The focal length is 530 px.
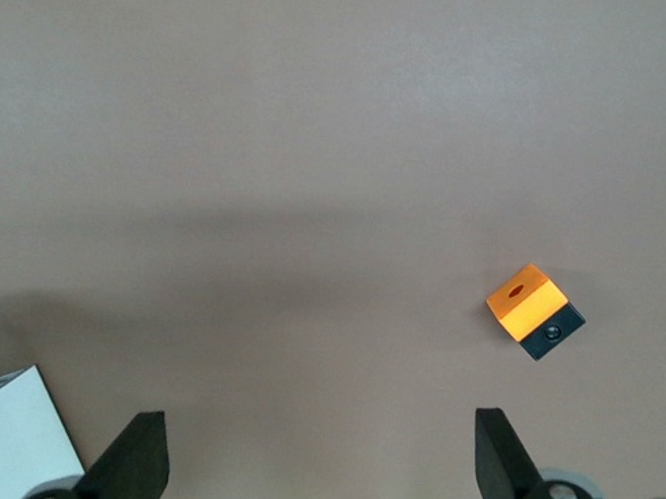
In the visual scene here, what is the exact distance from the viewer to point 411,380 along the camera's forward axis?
0.677 meters

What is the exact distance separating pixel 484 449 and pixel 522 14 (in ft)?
1.814

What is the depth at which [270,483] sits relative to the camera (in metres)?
0.729

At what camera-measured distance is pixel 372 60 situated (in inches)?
23.22

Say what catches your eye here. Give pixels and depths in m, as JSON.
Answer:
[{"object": "orange block", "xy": [535, 311], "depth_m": 0.564}]

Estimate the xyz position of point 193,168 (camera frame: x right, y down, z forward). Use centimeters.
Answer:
(-16.8, -9.8, 63.7)

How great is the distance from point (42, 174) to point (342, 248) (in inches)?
14.95

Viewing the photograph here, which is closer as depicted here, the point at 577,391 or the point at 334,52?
the point at 334,52

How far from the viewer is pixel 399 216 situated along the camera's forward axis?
0.629 meters

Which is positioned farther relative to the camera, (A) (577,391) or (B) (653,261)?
(A) (577,391)

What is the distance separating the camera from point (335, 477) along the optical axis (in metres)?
0.719

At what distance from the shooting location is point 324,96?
1.981 feet

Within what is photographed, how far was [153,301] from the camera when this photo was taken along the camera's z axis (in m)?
0.680

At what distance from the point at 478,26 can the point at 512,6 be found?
0.043 m

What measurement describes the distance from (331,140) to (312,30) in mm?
126

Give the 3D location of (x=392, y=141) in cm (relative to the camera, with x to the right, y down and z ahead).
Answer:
(7.0, -12.7, 60.9)

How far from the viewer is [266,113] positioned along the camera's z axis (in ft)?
2.014
